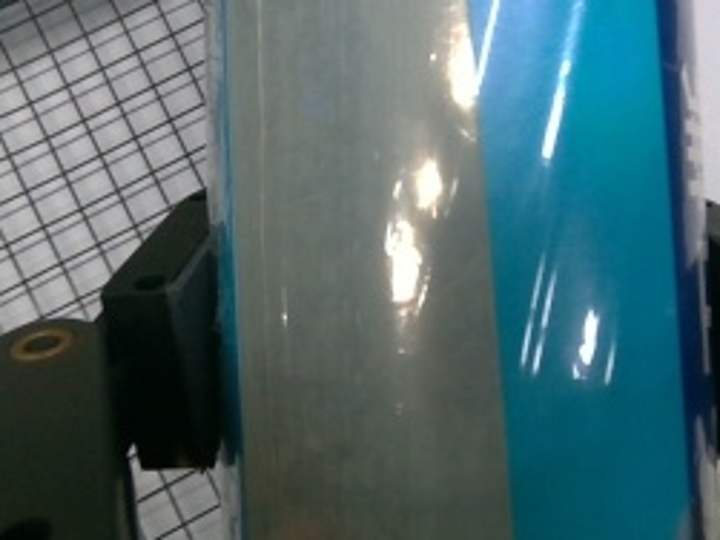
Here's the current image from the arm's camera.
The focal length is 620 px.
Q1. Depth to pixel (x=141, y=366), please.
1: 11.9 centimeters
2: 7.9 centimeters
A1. 2

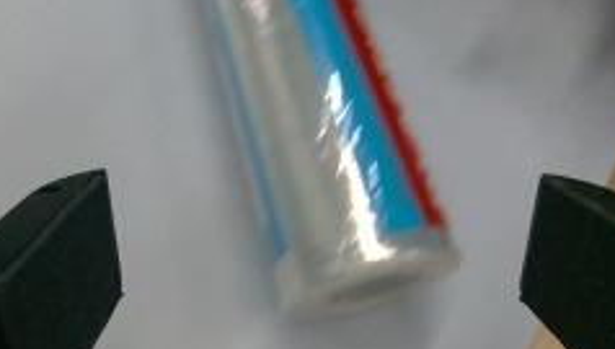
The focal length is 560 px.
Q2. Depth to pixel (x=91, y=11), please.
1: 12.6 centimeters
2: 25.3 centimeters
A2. 2

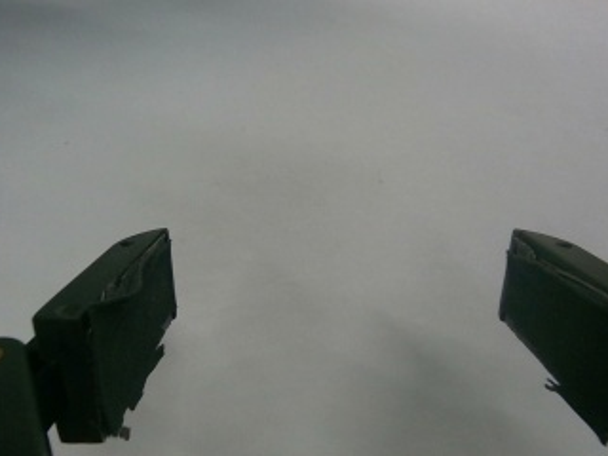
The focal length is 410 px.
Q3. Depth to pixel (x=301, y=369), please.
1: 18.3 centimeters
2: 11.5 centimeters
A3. 2

